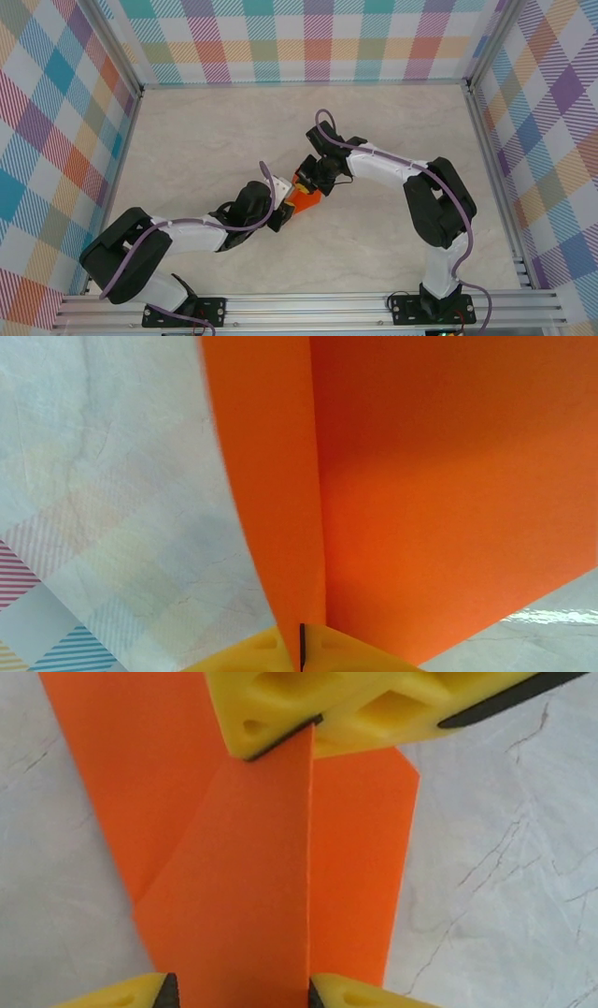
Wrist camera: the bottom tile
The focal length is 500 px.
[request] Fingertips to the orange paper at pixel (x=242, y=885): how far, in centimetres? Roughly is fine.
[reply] 2 centimetres
